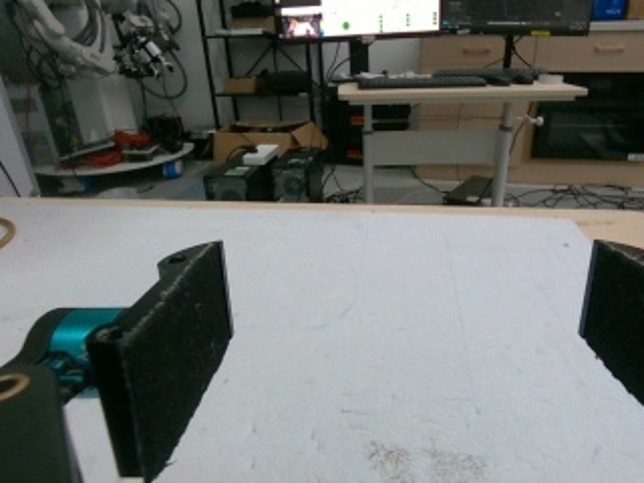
### Measured from the camera, is the spot at (x=423, y=43) farther than the spot at (x=139, y=103)? Return JSON.
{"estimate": false}

### Answer this for the image: the spot at (x=532, y=41) closer to the camera than the spot at (x=15, y=79)? Return JSON.
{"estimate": true}

### What's the depth of the spot at (x=640, y=196) in this frame in centimeters? Roughly is fine. Return JSON.
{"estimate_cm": 225}

